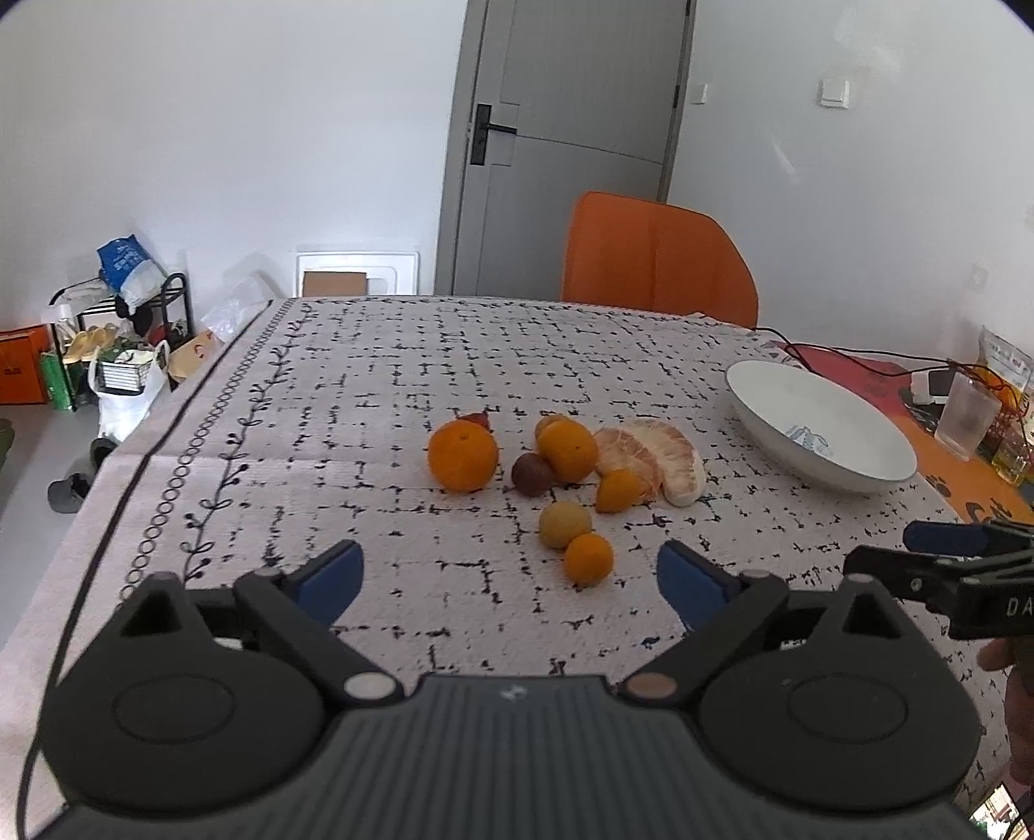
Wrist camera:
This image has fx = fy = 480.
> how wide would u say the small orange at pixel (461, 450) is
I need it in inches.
1.6 in
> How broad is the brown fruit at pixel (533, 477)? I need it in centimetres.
2.5 cm
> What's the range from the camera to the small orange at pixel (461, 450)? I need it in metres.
0.267 m
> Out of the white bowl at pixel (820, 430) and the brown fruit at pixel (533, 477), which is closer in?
the brown fruit
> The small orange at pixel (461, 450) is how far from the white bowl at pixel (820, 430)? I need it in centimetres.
36.4 cm
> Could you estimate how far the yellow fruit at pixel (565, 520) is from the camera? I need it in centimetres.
24.4 cm
